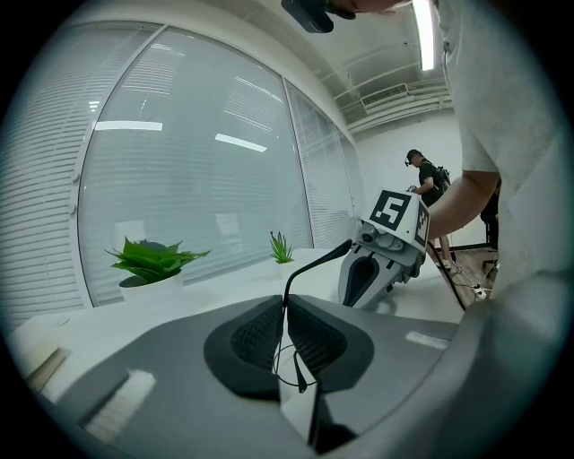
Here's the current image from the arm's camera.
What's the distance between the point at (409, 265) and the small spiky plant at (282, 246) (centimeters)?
29.1

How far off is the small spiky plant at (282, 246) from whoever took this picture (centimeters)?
37.1

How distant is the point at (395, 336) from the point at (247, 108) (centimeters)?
96.3

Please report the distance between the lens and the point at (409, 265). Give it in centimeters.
13.5

